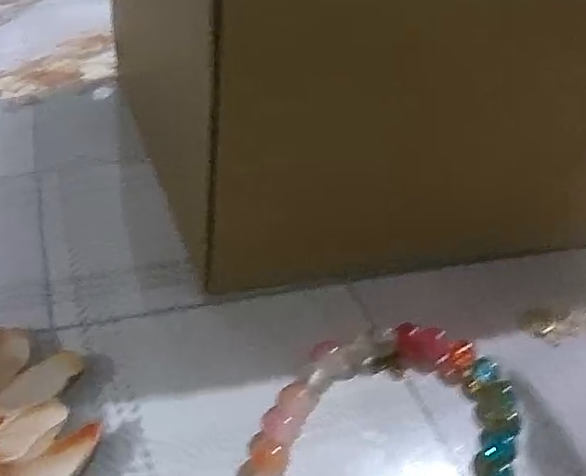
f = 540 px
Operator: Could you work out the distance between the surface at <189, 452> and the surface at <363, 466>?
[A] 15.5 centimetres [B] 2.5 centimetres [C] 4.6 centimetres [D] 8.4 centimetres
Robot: C
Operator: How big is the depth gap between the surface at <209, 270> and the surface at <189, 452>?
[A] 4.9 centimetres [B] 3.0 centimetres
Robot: A
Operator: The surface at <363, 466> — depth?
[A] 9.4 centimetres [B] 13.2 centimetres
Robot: B
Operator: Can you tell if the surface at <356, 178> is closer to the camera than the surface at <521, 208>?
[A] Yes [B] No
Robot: A
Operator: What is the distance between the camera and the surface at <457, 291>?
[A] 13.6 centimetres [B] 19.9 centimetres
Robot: B
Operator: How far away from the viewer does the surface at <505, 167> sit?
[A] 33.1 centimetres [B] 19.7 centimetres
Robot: B
